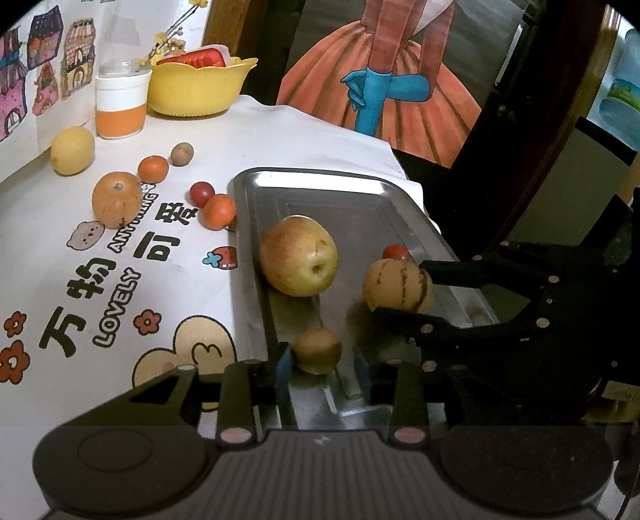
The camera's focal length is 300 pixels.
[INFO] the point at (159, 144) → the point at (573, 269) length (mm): 453
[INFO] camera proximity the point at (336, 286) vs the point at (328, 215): point at (336, 286)
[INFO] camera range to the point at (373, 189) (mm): 356
